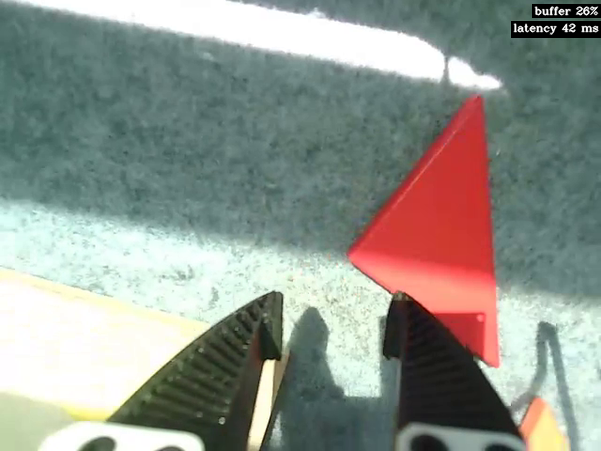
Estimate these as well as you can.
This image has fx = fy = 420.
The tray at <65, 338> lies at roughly 6 inches from the camera.
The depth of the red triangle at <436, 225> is 6 inches.
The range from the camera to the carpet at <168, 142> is 6 inches.
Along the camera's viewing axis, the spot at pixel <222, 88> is 6 inches out.
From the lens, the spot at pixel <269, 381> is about 6 inches away.
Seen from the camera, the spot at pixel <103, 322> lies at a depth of 6 inches.
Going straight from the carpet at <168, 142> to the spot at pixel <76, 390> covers 4 inches.
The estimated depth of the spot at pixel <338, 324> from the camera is 6 inches.
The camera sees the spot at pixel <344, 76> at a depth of 6 inches.
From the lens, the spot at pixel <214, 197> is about 6 inches away.
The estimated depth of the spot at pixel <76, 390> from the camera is 6 inches.
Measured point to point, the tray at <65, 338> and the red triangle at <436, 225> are 6 inches apart.
